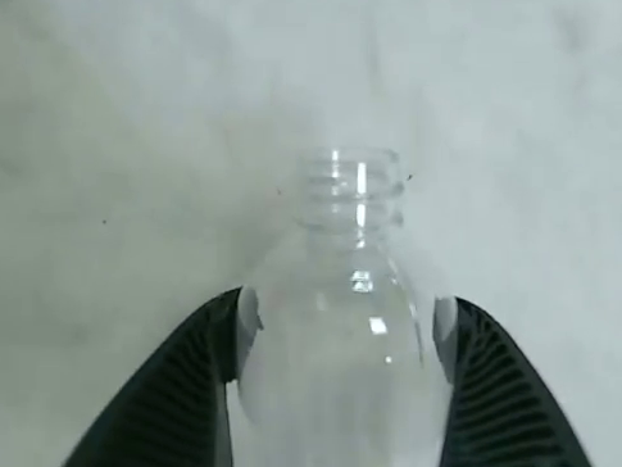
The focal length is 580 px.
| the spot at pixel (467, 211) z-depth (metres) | 0.136 |
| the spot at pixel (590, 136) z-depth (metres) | 0.133 |
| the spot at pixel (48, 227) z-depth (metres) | 0.139 |
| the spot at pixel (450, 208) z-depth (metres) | 0.136 |
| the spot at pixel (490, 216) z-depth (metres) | 0.136 |
